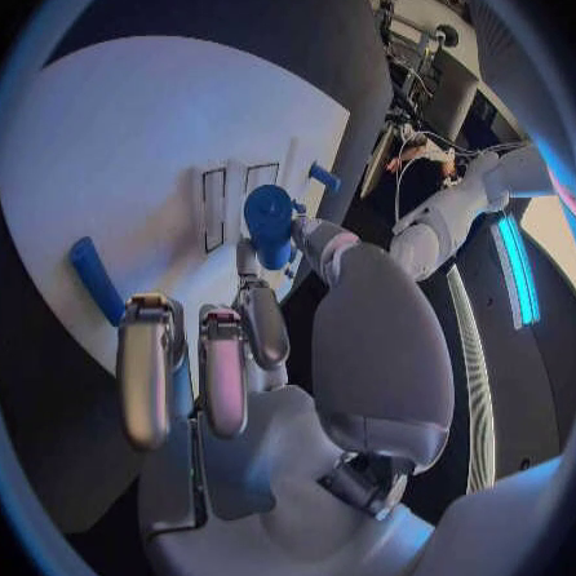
Please report the distance between the lens and the spot at pixel [327, 136].
Answer:
about 0.21 m
Quick one: depth of the spot at pixel [147, 207]?
Answer:
about 0.08 m
Judging by depth only, is the spot at pixel [295, 353] nearer to the viewer than the spot at pixel [158, 174]? True or false?
Answer:
false
What's the as-the-crow-flies distance from the spot at pixel [154, 239] to the spot at pixel [147, 190]?
Answer:
about 0.03 m
checking depth order, the spot at pixel [185, 208] or the spot at pixel [147, 190] nearer the camera?
Answer:
the spot at pixel [147, 190]
what is distance of the spot at pixel [154, 239] to the camera
Answer:
about 0.09 m
Say how far the spot at pixel [327, 136] is from the spot at pixel [158, 174].
Answer:
about 0.23 m
